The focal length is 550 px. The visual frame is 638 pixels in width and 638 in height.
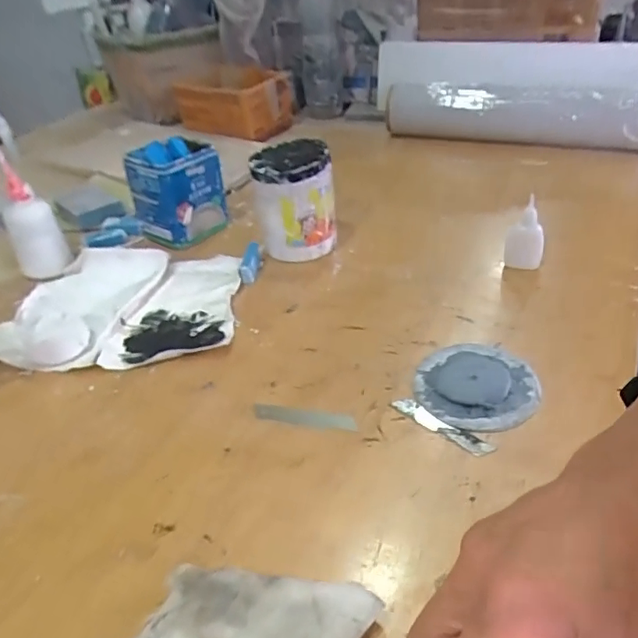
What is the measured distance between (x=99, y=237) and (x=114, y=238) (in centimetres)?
2.0

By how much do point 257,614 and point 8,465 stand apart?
0.279 meters

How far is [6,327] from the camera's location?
1.932 ft

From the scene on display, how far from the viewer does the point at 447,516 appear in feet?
1.331

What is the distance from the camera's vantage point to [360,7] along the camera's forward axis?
3.457 feet

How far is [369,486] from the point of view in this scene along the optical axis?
433 millimetres

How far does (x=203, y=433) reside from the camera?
0.484 meters

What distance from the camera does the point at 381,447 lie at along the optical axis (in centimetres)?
46.5

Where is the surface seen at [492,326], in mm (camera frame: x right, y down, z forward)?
(184, 9, 572)

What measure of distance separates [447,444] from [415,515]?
0.077m

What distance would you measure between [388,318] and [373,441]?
174 mm

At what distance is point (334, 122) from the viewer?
1121 millimetres

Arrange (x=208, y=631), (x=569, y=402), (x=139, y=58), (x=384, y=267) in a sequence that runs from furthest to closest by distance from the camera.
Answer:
(x=139, y=58) → (x=384, y=267) → (x=569, y=402) → (x=208, y=631)

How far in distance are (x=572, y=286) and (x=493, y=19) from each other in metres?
0.709

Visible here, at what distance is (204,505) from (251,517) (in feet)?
0.134

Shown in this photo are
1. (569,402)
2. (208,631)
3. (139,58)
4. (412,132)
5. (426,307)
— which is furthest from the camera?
(139,58)

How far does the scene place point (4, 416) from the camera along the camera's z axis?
0.536m

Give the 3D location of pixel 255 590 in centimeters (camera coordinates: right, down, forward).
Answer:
(-4.2, 18.0, 35.2)

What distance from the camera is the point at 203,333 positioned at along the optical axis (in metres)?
0.619

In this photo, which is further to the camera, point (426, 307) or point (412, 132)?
point (412, 132)

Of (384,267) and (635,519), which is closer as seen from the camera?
(635,519)

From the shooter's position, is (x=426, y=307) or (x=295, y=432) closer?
(x=295, y=432)

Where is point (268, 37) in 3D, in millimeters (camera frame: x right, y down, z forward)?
(-99, -561, 1152)
